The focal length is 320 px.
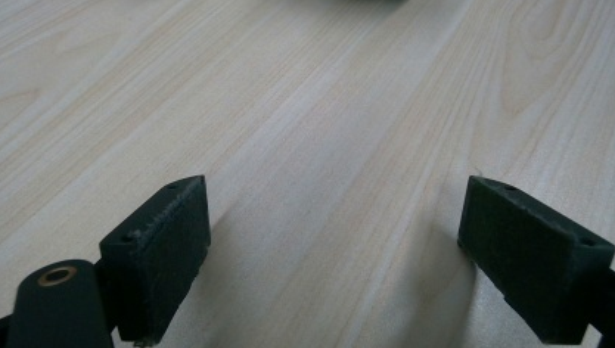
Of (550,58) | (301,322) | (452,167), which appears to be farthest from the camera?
(550,58)

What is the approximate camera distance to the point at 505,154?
119 millimetres

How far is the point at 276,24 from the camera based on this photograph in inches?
6.01

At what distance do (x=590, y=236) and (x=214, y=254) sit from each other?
9.3 centimetres

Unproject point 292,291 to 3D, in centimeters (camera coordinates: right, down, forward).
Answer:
(-0.4, 3.5, 9.6)

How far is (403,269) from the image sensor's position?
0.10 meters

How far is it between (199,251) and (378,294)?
5.3 centimetres

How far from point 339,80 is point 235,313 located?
0.320ft

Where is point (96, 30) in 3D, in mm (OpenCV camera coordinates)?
(-100, -68, 151)

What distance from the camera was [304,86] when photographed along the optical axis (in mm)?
134

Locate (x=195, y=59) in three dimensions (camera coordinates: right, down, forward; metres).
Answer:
(-0.050, -0.051, 0.141)

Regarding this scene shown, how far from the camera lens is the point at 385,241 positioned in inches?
4.08

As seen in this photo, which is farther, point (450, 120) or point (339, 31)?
point (339, 31)

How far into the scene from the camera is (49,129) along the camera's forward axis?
0.12 metres

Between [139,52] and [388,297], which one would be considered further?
[139,52]

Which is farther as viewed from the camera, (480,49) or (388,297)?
(480,49)

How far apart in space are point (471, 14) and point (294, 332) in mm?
164

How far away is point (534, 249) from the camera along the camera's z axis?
0.209ft

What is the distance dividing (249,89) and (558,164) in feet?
0.40

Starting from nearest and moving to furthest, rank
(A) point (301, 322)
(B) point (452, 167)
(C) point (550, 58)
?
(A) point (301, 322), (B) point (452, 167), (C) point (550, 58)

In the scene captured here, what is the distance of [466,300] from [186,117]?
0.12m

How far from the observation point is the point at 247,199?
0.362ft

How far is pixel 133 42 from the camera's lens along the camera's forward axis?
0.481 feet
